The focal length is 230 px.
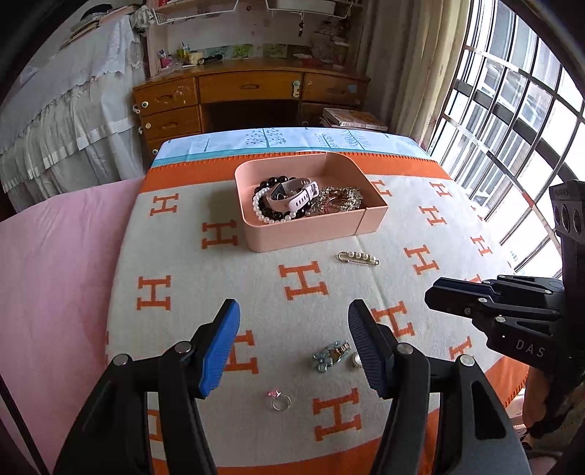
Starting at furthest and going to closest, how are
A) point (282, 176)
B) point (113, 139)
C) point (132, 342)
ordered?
point (113, 139)
point (282, 176)
point (132, 342)

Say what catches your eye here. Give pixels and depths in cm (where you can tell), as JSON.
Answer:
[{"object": "H-patterned blanket", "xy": [175, 329], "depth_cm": 20.0}, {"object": "gold chain", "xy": [340, 198]}, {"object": "pink tray", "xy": [272, 240], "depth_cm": 25.2}, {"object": "pink sheet", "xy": [55, 274]}, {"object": "small ring", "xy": [281, 401]}, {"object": "pearl safety pin", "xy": [358, 257], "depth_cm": 26.7}]

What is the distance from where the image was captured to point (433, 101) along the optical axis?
21.41 inches

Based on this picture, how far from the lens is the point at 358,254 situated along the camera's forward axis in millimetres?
267

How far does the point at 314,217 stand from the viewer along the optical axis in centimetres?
24.0

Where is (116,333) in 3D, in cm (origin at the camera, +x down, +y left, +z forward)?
(9.8, 19.9, 18.4)

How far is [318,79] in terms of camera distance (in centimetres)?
84.1

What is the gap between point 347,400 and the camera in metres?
0.173

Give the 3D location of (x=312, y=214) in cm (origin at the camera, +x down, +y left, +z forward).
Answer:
(-4.5, -2.9, 29.8)

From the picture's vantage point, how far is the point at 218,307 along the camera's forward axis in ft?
0.723

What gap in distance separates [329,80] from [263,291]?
1.065m

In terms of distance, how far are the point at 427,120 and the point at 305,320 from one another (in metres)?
0.820

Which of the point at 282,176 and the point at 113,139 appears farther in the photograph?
the point at 113,139

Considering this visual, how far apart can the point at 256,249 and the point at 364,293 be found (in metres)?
0.134

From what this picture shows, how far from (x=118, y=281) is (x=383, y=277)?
332 mm

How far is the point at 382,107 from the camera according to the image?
86.7 centimetres

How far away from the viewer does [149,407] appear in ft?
0.481

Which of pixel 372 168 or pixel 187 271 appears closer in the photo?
pixel 187 271
